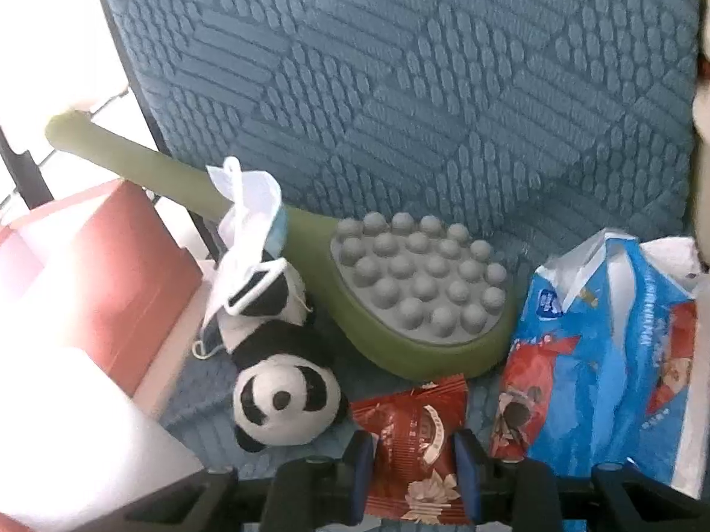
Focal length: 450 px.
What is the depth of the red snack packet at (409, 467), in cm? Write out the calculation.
Actual size ≈ 4.4 cm
Endpoints: (409, 391), (410, 520)
Apparent size = √((410 - 409)² + (520 - 391)²) = 129 px
Distance from the camera = focal length · actual size / apparent size = 450 · 4.4 / 129 = 15.3 cm
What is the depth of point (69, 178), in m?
0.462
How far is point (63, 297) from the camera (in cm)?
23.6
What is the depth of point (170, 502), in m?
0.071
